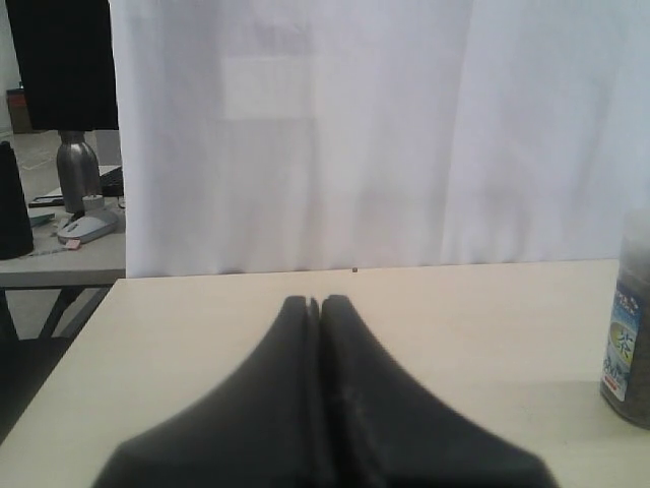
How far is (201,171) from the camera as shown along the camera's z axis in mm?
670

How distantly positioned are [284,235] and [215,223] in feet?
0.320

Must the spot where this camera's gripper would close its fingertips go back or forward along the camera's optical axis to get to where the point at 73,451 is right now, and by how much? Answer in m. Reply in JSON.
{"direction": "forward", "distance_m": 0.300}

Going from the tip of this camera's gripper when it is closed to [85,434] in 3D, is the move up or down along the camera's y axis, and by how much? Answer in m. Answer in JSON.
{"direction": "down", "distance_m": 0.153}

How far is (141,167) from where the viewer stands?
0.662 m

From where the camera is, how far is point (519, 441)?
0.425 meters

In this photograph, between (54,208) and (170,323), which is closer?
(170,323)

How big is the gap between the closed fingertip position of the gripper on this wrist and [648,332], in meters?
0.372

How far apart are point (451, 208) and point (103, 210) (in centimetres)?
76.7

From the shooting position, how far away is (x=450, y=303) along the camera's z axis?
0.660 metres

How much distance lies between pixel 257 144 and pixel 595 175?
1.582 ft

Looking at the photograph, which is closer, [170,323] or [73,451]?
[73,451]

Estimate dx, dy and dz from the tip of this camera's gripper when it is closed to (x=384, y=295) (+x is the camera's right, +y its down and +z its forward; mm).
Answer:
(82, 70, 566)

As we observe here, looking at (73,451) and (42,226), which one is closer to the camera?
(73,451)

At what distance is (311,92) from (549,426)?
17.96 inches

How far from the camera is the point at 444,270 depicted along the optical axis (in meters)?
0.764

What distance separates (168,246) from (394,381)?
2.184 feet

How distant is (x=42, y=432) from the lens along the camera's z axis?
44.0cm

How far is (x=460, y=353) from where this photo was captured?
553 millimetres

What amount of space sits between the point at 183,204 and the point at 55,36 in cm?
49.7

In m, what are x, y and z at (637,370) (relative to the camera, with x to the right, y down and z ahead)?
(0.253, 0.120, 0.407)

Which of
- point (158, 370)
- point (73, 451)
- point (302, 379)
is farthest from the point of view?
point (158, 370)

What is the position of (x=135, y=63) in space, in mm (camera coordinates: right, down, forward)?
(-230, -193, 617)

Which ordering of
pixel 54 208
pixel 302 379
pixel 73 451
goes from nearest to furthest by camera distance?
pixel 302 379 → pixel 73 451 → pixel 54 208

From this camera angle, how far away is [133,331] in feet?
1.973

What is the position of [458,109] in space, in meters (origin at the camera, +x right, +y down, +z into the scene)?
(0.181, -0.150, 0.672)

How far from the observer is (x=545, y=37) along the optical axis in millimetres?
652
